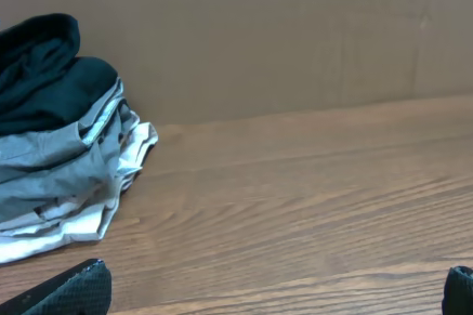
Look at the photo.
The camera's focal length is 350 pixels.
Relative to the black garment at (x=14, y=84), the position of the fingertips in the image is lower.
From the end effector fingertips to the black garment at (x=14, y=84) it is 0.424 m.
